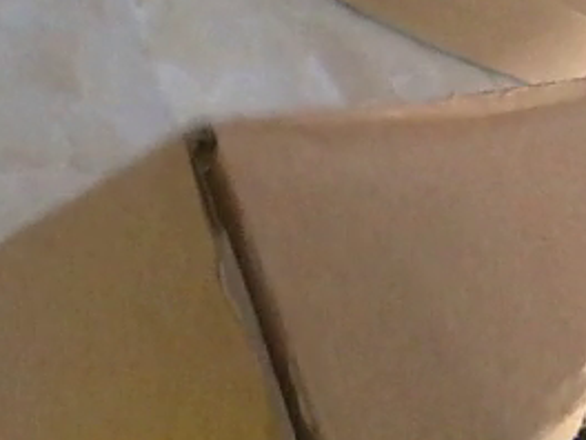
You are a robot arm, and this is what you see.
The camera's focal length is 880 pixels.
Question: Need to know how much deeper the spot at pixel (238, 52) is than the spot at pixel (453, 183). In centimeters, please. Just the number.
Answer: 18.8

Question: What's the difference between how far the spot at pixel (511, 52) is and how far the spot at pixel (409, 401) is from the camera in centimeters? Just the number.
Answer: 29.2

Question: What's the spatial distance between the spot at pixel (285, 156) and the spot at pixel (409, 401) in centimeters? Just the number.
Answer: 3.2

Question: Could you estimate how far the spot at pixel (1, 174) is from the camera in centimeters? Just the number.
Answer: 24.3

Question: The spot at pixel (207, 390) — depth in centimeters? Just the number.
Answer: 9.7

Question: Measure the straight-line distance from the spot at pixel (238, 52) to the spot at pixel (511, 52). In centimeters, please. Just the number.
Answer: 14.5

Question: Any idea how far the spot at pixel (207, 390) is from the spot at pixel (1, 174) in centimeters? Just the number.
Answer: 16.7

